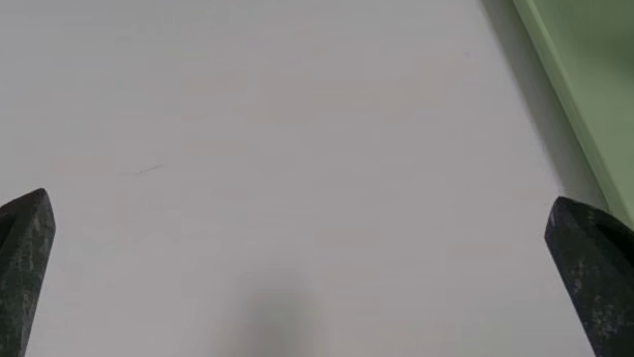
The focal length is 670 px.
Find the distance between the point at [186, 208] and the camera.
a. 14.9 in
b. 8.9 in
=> b.
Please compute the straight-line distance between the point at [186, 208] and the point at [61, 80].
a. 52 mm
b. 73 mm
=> b.
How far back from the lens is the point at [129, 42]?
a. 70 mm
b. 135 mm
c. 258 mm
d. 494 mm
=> c.
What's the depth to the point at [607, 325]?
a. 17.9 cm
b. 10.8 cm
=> b.
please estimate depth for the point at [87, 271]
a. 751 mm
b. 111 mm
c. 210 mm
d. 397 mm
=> c.
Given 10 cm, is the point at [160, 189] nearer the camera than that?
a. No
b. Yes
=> a.
